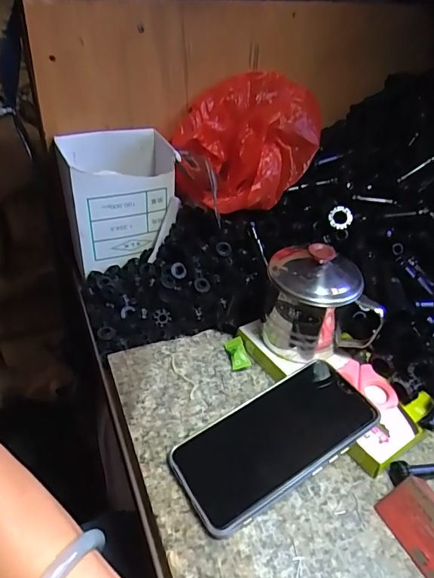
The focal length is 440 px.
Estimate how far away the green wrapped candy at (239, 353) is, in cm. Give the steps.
Edge pixels: (232, 338), (243, 370)
Physical span ≈ 3.2 cm
Span in the image = √((243 - 232)² + (370 - 338)²) = 34 px
Distance = focal length · physical span / span in the image = 440 · 3.2 / 34 = 41.4 cm
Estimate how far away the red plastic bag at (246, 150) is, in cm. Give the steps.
Edge pixels: (171, 141), (320, 141)
Physical span ≈ 17.7 cm
Span in the image = 320 - 171 = 149 px
Distance = focal length · physical span / span in the image = 440 · 17.7 / 149 = 52.3 cm
